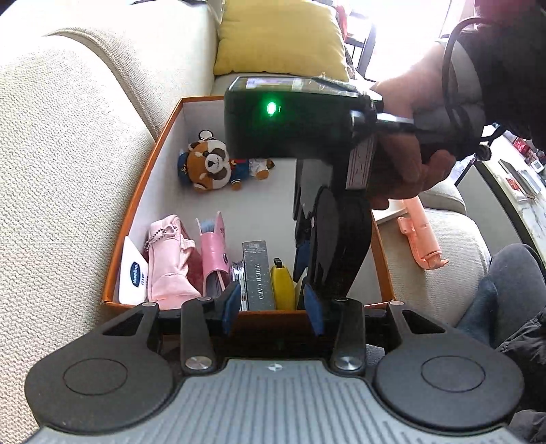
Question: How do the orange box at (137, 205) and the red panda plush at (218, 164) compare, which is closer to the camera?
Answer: orange box

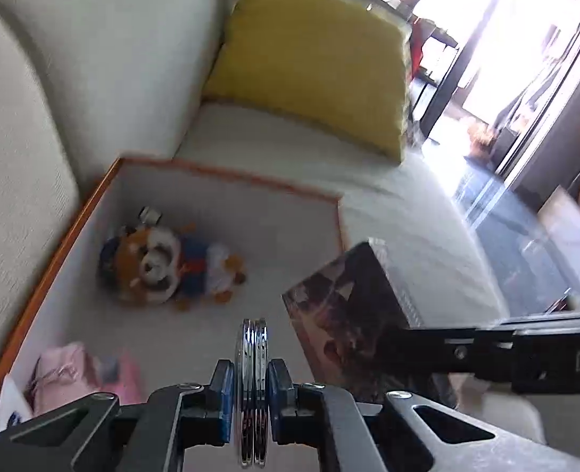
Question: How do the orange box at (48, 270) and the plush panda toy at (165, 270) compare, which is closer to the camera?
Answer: orange box

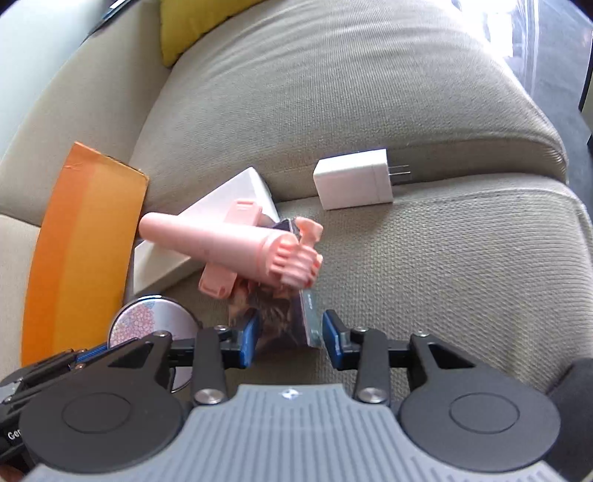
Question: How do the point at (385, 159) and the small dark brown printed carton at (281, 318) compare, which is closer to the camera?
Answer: small dark brown printed carton at (281, 318)

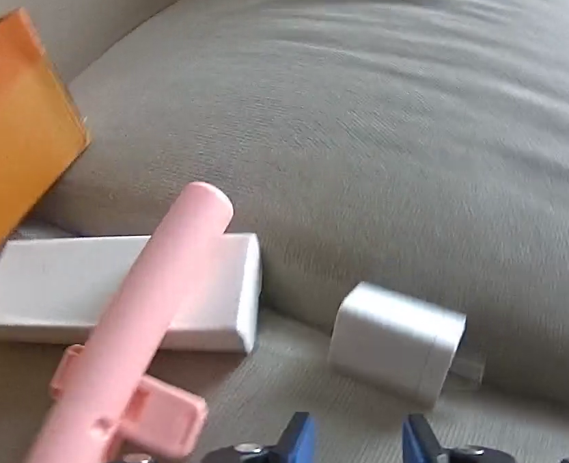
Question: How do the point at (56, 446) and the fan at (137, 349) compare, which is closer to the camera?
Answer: point at (56, 446)

